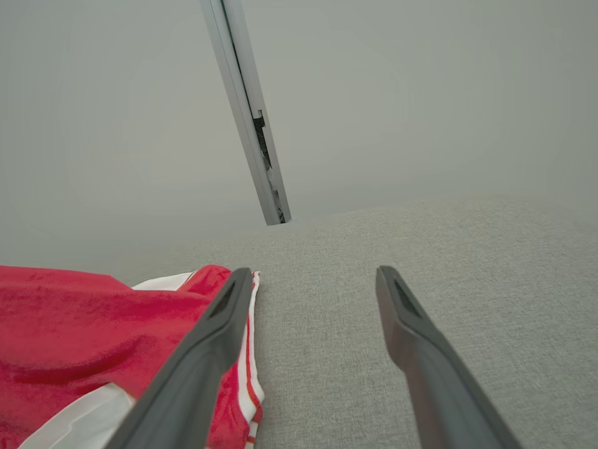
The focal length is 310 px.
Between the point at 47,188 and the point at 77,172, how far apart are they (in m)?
0.091

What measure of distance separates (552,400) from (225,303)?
0.193m

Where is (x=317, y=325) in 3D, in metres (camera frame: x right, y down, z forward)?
(0.015, 0.082, 0.248)

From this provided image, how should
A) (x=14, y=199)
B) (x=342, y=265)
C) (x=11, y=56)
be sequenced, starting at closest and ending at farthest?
1. (x=342, y=265)
2. (x=11, y=56)
3. (x=14, y=199)

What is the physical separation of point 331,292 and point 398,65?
1.747ft

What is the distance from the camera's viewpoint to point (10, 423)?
0.177 meters

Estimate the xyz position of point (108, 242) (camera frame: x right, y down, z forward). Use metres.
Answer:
(-0.480, 0.045, 0.777)

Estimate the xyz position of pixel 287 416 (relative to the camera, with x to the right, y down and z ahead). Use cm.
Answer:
(-0.7, 11.8, 18.8)

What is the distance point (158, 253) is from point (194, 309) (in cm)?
25.1

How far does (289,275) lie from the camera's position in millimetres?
322

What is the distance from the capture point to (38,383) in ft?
0.624

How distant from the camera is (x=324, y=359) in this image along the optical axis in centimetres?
21.8

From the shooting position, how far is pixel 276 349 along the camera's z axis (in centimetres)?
23.5

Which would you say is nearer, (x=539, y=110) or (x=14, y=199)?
(x=539, y=110)

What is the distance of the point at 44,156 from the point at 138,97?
0.870ft

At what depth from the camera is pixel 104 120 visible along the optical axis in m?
0.651

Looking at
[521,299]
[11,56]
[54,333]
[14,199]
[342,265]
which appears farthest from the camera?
[14,199]

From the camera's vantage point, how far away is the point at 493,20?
1.864 ft

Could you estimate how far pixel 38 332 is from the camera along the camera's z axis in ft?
0.661

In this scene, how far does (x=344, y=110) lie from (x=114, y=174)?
20.99 inches

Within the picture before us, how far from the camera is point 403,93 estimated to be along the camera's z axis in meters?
0.633

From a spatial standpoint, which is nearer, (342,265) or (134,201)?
(342,265)

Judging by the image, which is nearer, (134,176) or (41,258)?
(134,176)
